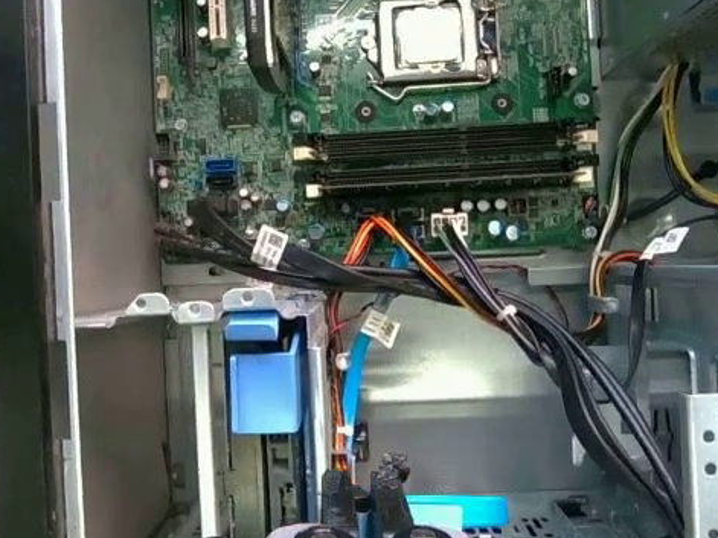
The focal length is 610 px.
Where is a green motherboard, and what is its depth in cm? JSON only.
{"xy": [371, 46], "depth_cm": 33.6}
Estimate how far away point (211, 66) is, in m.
0.340
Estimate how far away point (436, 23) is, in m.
0.331
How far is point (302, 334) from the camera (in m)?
0.210
